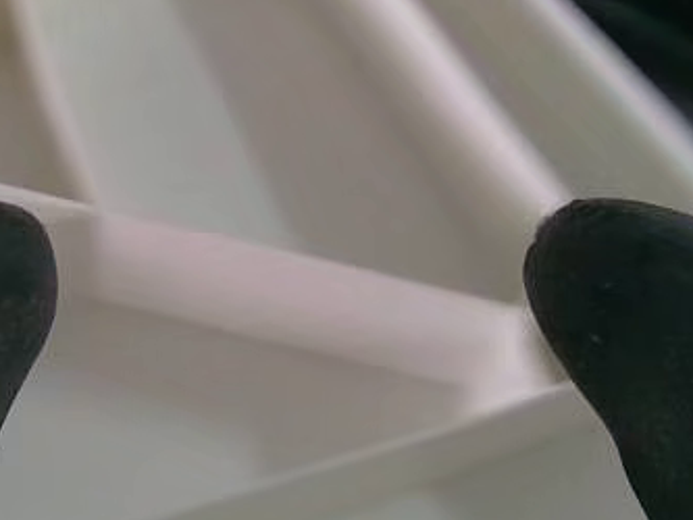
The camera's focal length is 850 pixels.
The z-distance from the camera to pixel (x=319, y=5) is 308 mm.
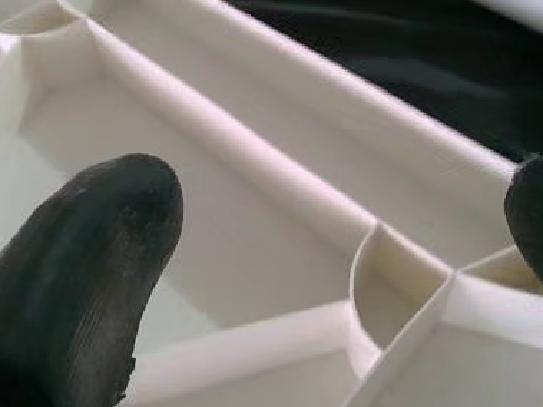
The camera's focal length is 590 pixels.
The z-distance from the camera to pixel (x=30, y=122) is 311 mm.
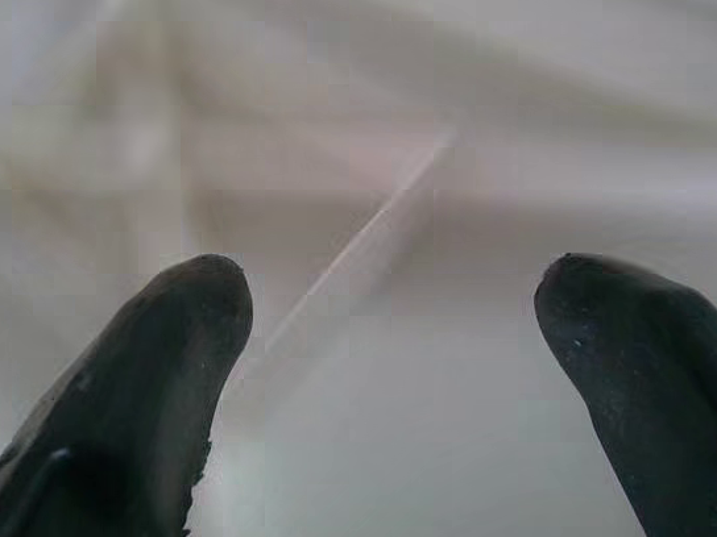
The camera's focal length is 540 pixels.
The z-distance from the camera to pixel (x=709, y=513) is 62 mm.
